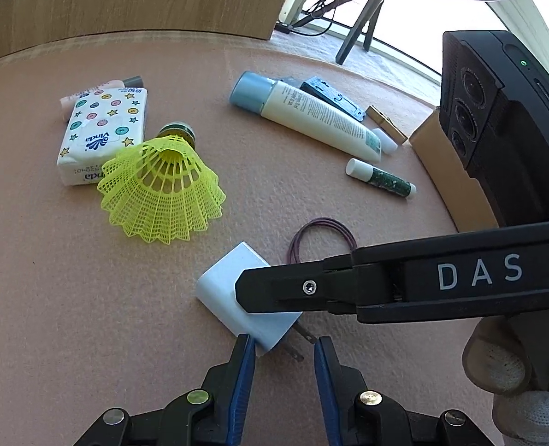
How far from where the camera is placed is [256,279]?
0.373 ft

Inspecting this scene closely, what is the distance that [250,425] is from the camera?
0.370ft

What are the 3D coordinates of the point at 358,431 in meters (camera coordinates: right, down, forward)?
(0.023, 0.055, 0.058)

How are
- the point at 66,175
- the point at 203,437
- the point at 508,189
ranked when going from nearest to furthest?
1. the point at 203,437
2. the point at 508,189
3. the point at 66,175

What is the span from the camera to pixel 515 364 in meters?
0.058

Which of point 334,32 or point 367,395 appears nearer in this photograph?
point 367,395

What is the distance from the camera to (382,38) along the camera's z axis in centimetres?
53.4

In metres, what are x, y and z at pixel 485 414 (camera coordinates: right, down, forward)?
(0.188, 0.160, 0.154)

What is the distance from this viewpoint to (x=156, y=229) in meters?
0.147

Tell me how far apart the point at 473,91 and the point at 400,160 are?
0.212 meters

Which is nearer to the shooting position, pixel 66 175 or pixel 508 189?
pixel 508 189

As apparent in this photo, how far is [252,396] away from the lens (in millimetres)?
122

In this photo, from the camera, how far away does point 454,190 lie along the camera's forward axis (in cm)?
26.0

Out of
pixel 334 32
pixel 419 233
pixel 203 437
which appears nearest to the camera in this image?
pixel 203 437

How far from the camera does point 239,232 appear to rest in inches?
6.69

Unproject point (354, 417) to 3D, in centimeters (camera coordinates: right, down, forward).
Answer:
(2.2, 5.3, 6.3)

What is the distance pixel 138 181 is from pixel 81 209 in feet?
0.161

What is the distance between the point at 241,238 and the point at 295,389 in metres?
0.091

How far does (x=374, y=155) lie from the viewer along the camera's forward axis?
24.2 cm

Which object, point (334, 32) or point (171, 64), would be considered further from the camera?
point (334, 32)

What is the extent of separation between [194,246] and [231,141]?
93 millimetres

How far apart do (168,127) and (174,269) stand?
0.297ft

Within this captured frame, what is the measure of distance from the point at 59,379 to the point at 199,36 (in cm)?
38.4
